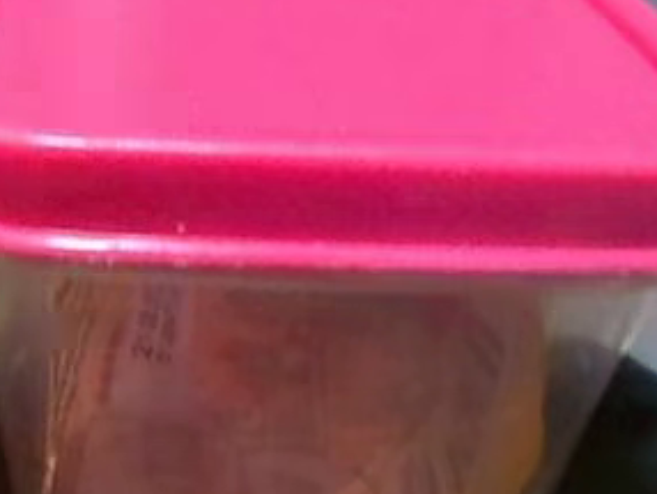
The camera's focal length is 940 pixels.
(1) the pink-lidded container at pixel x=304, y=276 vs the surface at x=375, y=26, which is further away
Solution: The surface at x=375, y=26.
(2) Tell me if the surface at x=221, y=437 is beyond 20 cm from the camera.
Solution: No.
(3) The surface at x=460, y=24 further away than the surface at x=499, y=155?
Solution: Yes.
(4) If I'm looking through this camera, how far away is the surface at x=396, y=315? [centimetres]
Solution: 7.4 cm.
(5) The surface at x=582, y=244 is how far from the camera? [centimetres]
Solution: 6.6 cm.
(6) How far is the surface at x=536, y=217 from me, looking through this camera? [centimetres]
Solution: 6.4 cm.
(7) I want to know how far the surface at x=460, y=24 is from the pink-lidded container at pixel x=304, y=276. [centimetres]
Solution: 3.8 cm.
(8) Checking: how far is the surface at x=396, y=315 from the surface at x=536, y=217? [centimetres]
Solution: 1.5 cm.
